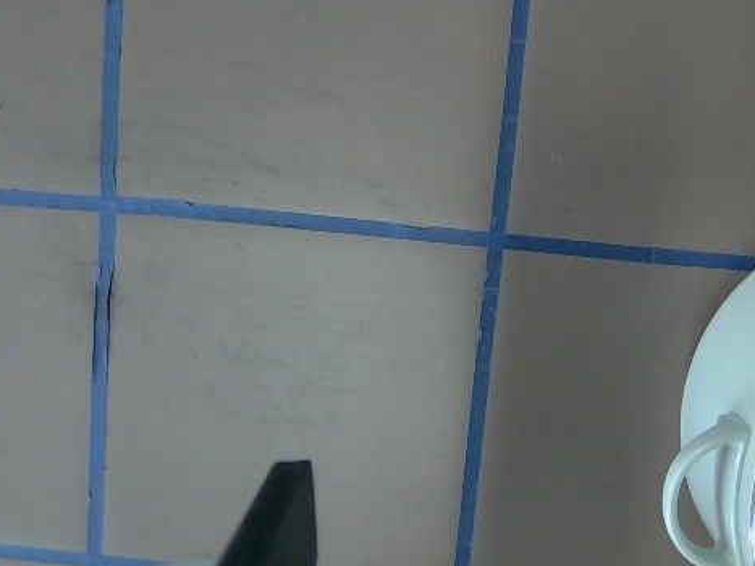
Sighting down the gripper, is the pot seen at (749, 351) within 50mm of that line?
Answer:
no
how far forward must the claw go to be level with the pot seen at (749, 351)
I need it in mm. Leave out the unit.
Answer:
224
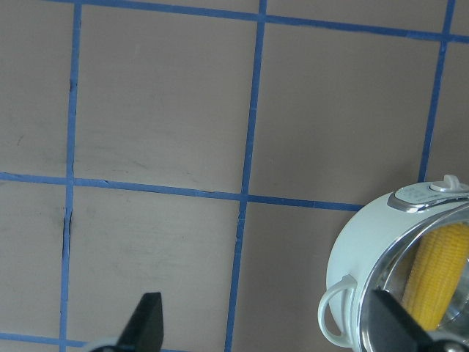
how far forward must the claw go to be level with the pot seen at (366, 243)
I need it in mm. Leave out the unit.
Answer:
216
